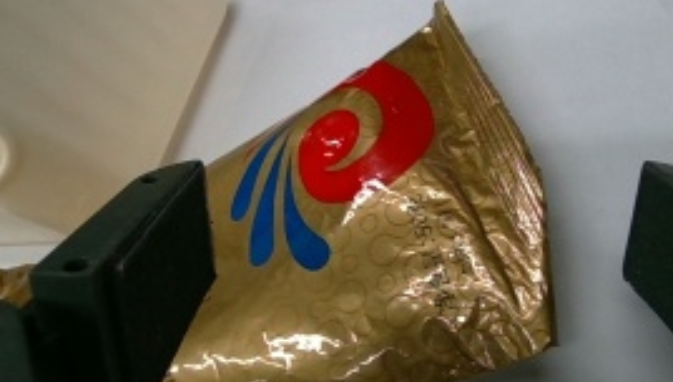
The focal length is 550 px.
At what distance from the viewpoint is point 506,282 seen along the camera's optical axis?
0.100 metres

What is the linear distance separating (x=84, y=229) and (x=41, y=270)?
0.010 meters

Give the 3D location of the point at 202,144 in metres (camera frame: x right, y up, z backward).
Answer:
(-0.051, 0.018, -0.213)

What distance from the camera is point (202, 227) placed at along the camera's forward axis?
9.2cm

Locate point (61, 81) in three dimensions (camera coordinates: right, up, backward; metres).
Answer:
(-0.086, 0.035, -0.176)

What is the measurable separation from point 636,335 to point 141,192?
0.304 feet

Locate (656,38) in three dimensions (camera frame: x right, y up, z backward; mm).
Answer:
(78, 37, -126)

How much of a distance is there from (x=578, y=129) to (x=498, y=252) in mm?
44

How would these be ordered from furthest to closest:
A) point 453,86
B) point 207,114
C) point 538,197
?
point 207,114 → point 453,86 → point 538,197

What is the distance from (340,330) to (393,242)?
0.021 meters

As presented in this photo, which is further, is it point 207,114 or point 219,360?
point 207,114

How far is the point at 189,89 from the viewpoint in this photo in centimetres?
22.3

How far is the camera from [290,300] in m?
0.119

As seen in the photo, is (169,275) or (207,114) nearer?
(169,275)

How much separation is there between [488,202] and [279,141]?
59 mm

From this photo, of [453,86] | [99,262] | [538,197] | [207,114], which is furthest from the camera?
[207,114]

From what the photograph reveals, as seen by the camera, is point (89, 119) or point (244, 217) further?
point (89, 119)

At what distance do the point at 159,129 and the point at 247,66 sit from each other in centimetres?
4.2

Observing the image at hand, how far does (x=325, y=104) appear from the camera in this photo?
142 millimetres

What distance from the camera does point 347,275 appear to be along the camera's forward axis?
4.52 inches

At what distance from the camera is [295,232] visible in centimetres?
12.7

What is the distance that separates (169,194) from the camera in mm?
84

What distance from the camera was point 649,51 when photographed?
12.5 cm
